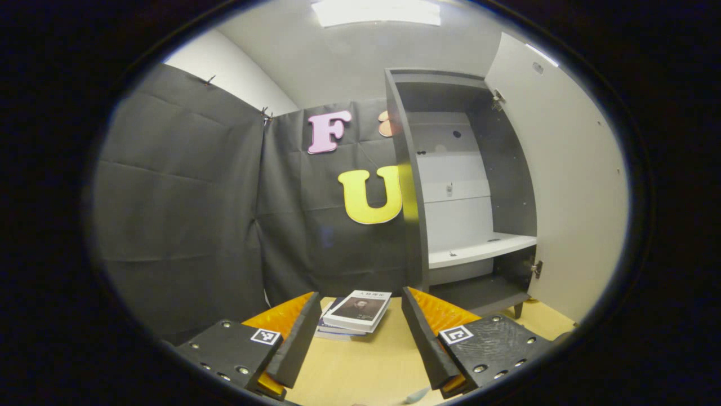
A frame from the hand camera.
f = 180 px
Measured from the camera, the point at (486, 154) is 594 mm away.
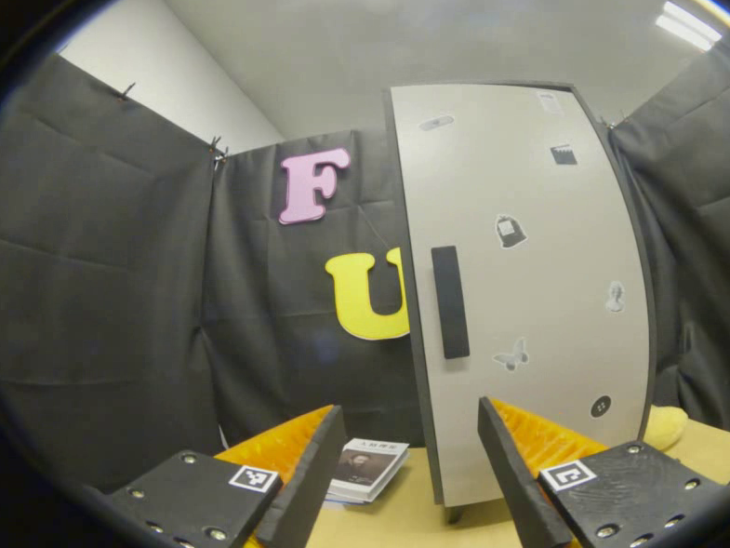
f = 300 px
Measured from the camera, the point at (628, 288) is 328 mm away.
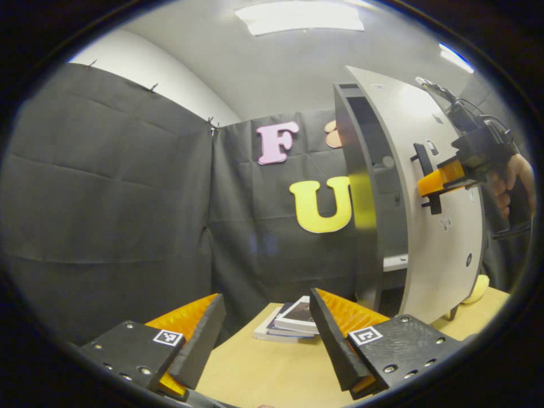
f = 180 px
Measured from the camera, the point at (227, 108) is 2311 mm away.
